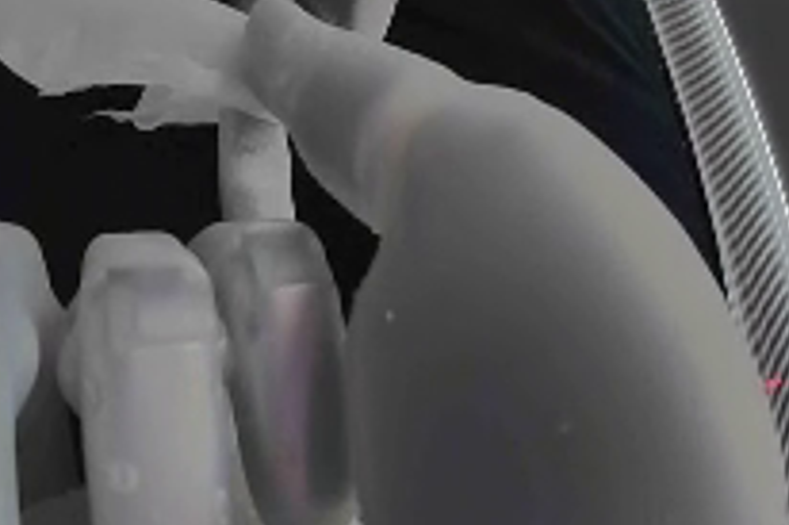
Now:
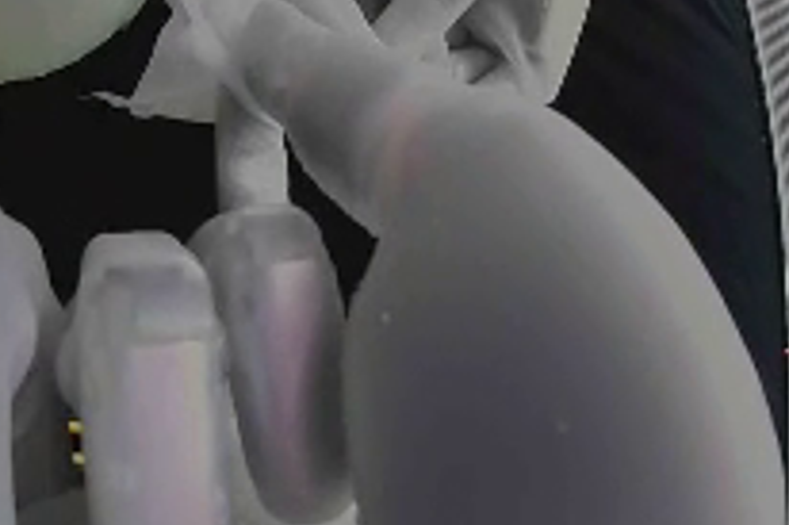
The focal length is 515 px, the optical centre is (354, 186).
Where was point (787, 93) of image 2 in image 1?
[710, 132]
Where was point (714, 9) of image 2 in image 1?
[627, 63]
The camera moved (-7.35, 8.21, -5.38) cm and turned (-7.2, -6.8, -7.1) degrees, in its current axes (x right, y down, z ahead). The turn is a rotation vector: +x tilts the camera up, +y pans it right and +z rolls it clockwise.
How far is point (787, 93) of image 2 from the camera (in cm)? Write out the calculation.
Match in image 1: (710, 132)
Lens distortion: too large to triangulate
Depth ≈ 124.0 cm
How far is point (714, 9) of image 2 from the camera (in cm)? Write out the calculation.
Match in image 1: (627, 63)
Lens distortion: too large to triangulate
Depth ≈ 130.7 cm
